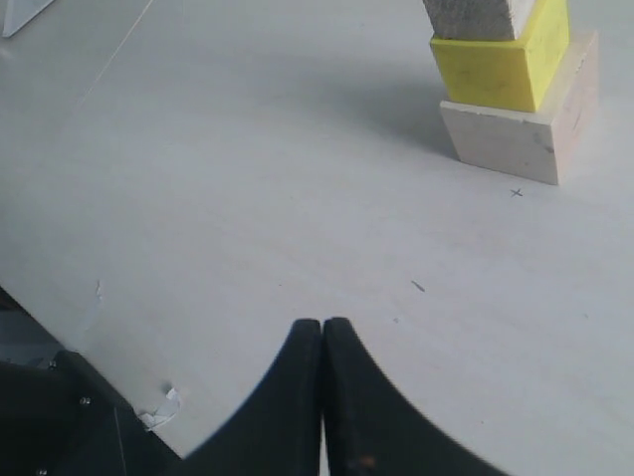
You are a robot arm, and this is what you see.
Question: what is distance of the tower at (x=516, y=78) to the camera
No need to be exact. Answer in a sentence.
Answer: Looking through the camera, the tower at (x=516, y=78) is about 0.30 m away.

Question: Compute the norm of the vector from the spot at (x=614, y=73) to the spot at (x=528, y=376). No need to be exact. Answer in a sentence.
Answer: The spot at (x=614, y=73) and the spot at (x=528, y=376) sit about 0.25 m from each other.

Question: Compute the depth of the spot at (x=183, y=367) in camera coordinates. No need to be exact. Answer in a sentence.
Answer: The spot at (x=183, y=367) appears at a camera distance of 0.47 m.

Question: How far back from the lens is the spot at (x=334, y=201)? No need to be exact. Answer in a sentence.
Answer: The spot at (x=334, y=201) sits 0.47 m from the camera.

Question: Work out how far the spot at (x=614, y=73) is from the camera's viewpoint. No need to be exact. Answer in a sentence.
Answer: The spot at (x=614, y=73) is at a depth of 0.39 m.

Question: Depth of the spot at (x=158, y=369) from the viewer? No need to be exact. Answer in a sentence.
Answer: The spot at (x=158, y=369) appears at a camera distance of 0.49 m.

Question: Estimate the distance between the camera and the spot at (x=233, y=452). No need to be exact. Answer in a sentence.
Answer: The spot at (x=233, y=452) is at a depth of 0.07 m.

